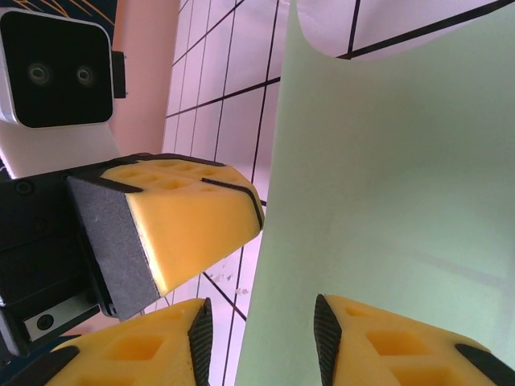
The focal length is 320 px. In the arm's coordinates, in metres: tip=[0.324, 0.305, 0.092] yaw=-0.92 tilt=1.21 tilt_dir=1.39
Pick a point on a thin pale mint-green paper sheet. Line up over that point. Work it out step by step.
Thin pale mint-green paper sheet: at (390, 212)
Spot straight below the gripper: (432, 304)
Offset right in the image ≈ -0.012 m
Offset up in the image ≈ 0.042 m
Image right, in the arm's axes = (cos(yaw), sin(yaw)) = (cos(-0.92), sin(-0.92)) = (0.606, -0.796)
Image up, in the arm's axes = (-sin(yaw), cos(yaw)) = (0.796, 0.606)
Move = offset right · image right + offset up · image up = -0.012 · (0.606, -0.796) + 0.042 · (0.796, 0.606) = (0.026, 0.035) m
Goal = tip + move = (0.324, 0.305) + (0.026, 0.035) = (0.350, 0.340) m
Distance to move = √(0.026² + 0.035²) = 0.044 m
Already lined up (within 0.02 m)? 0.044 ≥ 0.02, so no
